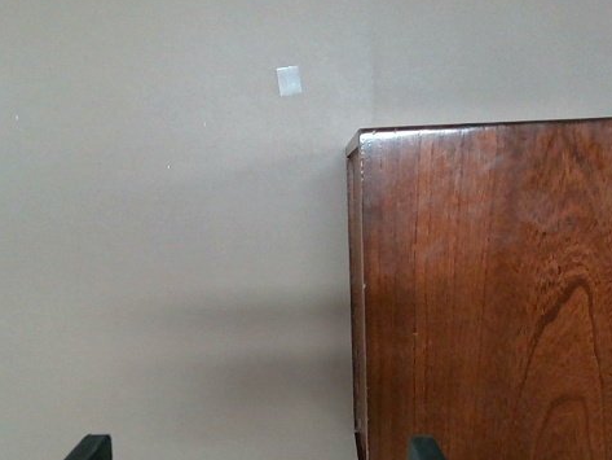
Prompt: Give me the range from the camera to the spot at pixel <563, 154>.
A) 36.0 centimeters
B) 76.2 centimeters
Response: A

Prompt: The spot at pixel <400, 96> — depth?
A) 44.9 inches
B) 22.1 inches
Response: B

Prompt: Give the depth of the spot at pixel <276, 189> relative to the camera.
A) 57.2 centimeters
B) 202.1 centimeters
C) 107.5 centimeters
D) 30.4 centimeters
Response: A

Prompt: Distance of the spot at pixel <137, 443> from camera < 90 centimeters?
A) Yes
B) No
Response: A

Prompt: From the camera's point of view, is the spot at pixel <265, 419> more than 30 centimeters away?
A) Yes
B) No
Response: A

